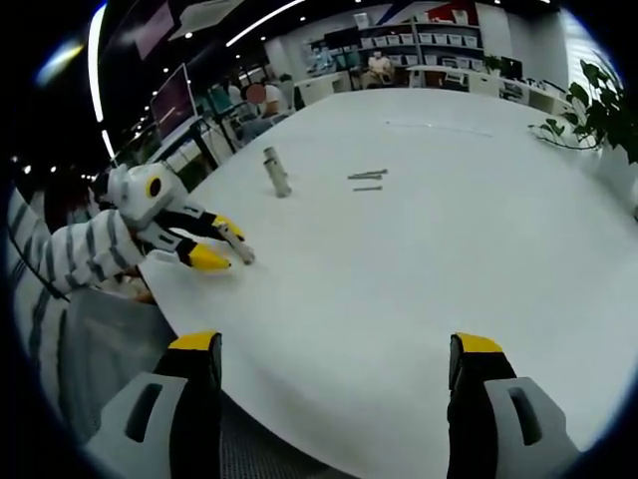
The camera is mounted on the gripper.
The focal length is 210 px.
distance from camera to the spot at (236, 144)?
A) 1.918 m B) 1.138 m
A)
depth from camera for the spot at (489, 272)
A) 0.157 m B) 0.328 m
A)
The spot at (477, 257) — depth?
A) 0.172 m B) 0.080 m
A)
distance camera the spot at (486, 117)
A) 1.526 m B) 0.394 m C) 0.776 m
B)
Where along the depth axis is the spot at (319, 82), counting from the camera?
A) 5.495 m B) 8.013 m C) 3.768 m D) 2.584 m
D)
Can you estimate how far the spot at (457, 159) is from the spot at (489, 272)?
A) 0.466 m B) 0.103 m C) 0.219 m
C)
Estimate the camera's range to the spot at (457, 159).
A) 0.285 m B) 0.550 m
A)
